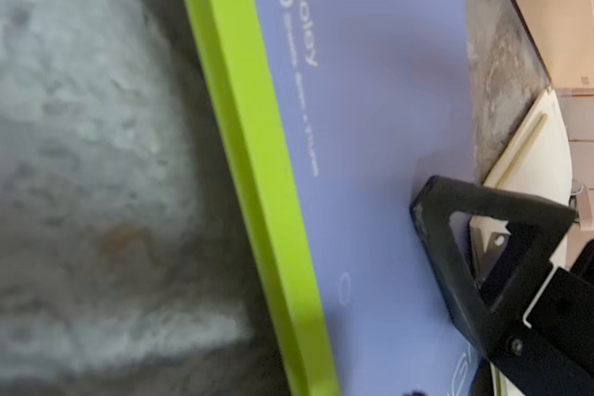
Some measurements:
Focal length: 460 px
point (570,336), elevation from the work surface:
2 inches
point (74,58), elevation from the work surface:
0 inches
